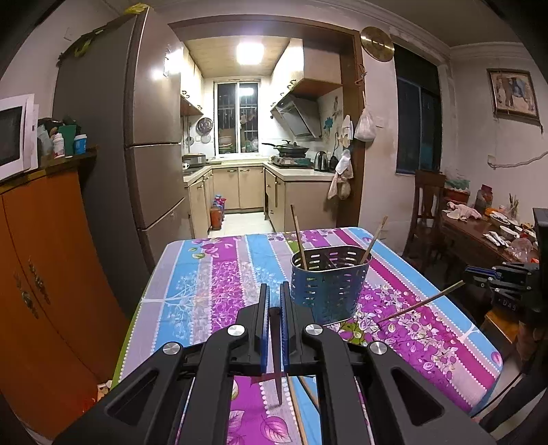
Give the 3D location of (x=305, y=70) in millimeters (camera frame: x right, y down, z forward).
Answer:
(276, -1386, 1386)

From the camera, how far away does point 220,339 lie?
2.93 inches

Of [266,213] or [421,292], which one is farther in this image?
[266,213]

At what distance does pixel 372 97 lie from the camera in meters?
1.282

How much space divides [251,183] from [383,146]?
210.2 centimetres

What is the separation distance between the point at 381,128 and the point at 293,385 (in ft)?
5.864

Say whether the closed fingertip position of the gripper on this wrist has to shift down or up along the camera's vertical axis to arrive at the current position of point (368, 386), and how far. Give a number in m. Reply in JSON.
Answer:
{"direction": "down", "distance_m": 0.019}

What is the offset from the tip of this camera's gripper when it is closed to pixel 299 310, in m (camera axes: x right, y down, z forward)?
(0.013, 0.003, -0.034)

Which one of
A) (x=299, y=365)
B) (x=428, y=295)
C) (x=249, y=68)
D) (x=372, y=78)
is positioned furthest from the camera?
(x=249, y=68)

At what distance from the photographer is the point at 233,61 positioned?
7.177 feet

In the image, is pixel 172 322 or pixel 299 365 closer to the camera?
pixel 299 365

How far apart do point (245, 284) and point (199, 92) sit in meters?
3.243

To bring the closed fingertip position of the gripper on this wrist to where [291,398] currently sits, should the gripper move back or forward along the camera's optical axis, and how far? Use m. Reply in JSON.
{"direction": "forward", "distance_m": 0.119}

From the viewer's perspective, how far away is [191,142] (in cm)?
310.8

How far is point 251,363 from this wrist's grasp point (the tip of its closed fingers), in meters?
0.066

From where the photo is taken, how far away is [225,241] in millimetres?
743

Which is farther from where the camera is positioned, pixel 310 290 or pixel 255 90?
pixel 255 90

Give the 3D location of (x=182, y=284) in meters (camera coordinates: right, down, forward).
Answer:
(-0.240, 0.134, 0.508)

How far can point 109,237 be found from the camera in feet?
2.479

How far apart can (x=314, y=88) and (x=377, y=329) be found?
2.153 m

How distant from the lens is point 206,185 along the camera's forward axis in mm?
2460

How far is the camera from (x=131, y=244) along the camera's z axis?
0.789 metres

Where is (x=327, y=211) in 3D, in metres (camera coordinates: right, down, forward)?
(0.513, -0.208, 1.931)

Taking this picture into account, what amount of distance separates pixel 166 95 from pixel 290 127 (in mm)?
2182

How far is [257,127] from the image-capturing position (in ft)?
11.109

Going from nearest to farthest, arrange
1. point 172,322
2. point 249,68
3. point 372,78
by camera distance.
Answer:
point 172,322 < point 372,78 < point 249,68

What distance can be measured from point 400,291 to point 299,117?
2359 mm
